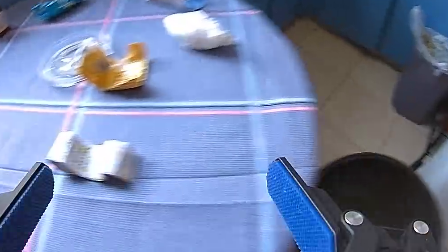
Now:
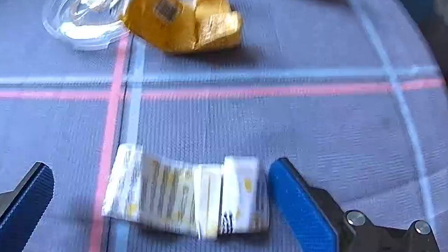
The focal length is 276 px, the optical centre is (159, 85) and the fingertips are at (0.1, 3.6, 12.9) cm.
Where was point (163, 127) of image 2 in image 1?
[91, 130]
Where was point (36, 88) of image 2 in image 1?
[29, 106]
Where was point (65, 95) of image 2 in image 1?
[44, 110]
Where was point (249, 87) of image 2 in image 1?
[143, 111]
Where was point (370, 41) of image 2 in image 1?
[242, 82]
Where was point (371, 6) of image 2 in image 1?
[260, 56]
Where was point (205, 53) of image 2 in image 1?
[122, 90]
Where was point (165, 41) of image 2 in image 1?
[100, 83]
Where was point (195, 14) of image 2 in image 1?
[122, 68]
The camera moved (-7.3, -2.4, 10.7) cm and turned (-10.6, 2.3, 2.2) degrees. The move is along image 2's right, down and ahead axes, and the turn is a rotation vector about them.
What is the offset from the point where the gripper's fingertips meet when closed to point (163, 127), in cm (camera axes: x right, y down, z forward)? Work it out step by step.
In image 1: (91, 130)
Lens distortion: small
Corrected for the turn = (91, 130) rotated by (10.6, -2.3, -2.2) degrees = (81, 82)
Shift in x = 81 - 163 = -82 px
Pixels from centre = 81 - 159 = -78 px
Depth = (focal length × move right - pixels from centre × move ahead) / shift = (276 × (-7.3) - (-78) × 10.7) / (-82) = (-2014.8 - (-834.6)) / (-82) = -1180.2 / (-82) = 14.4 cm
Right of the camera = (x - centre x) × depth / focal length = (163 - 159) × 14.4 / 276 = 0.2 cm
Down from the camera = (y - centre y) × depth / focal length = (127 - 85) × 14.4 / 276 = 2.2 cm
Offset = (right, down, depth) - fingertips = (0.2, 2.2, 14.4) - (0.1, 3.6, 12.9) = (0.1, -1.4, 1.5) cm
Between the fingers? no
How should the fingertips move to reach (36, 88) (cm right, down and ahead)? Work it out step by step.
In image 1: (29, 106)
Lens distortion: too large to triangulate
Estimated depth ≈ 16.1 cm
Right of the camera ≈ -7.7 cm
Down from the camera ≈ 0.2 cm
Offset = (right, down, depth) - fingertips = (-7.7, 0.2, 16.1) - (0.1, 3.6, 12.9) = (-7.8, -3.4, 3.2) cm
Between the fingers? no
